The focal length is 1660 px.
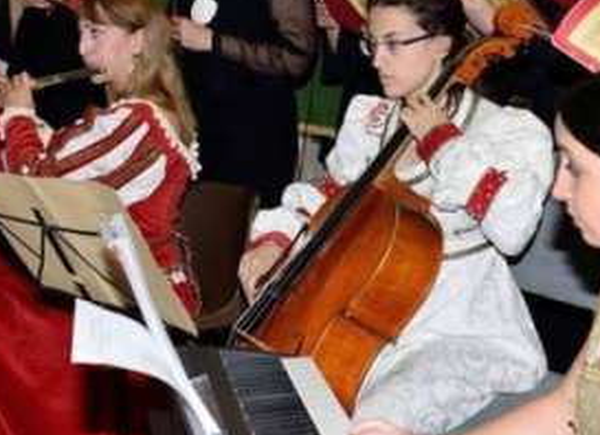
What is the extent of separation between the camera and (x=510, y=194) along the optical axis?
3.40 m

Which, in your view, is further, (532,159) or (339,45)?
(339,45)

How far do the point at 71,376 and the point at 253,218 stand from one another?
1.97ft

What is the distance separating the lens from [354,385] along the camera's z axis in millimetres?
3280

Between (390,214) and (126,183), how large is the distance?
100cm

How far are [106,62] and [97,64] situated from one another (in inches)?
1.0

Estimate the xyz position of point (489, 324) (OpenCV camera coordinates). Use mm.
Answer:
(397, 224, 3476)

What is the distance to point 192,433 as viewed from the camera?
82.3 inches

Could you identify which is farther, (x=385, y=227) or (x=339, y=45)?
(x=339, y=45)

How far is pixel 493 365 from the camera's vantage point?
11.2 ft

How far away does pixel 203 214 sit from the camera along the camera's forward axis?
433cm

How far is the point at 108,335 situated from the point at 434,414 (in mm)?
1524

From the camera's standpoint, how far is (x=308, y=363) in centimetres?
270

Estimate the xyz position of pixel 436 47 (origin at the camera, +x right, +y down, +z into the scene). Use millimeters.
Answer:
(294, -368, 3574)

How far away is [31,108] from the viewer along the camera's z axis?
4221 mm

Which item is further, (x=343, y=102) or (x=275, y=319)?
(x=343, y=102)

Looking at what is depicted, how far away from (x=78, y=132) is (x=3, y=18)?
1050mm

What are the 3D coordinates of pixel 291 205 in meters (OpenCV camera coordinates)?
(-0.02, -0.03, 3.89)

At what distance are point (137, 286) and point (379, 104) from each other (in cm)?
197

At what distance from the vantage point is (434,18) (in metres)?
3.56

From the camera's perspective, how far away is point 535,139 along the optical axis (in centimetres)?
350
